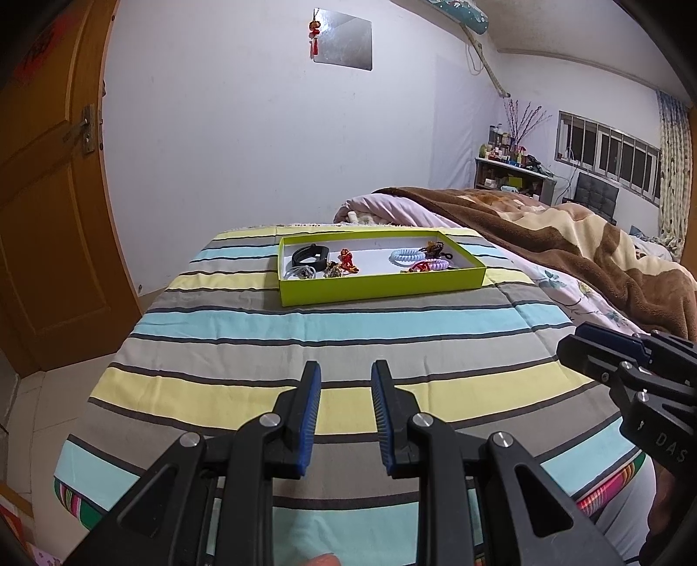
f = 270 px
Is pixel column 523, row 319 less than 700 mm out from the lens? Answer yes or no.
Yes
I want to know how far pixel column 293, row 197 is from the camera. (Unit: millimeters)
Around 1361 mm
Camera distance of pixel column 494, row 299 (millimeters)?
Around 325 mm
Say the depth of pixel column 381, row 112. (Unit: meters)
Around 1.356 m
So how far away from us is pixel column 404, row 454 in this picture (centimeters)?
Around 6.8 cm
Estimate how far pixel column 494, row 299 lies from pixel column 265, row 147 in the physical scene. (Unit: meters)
Around 1.262 m
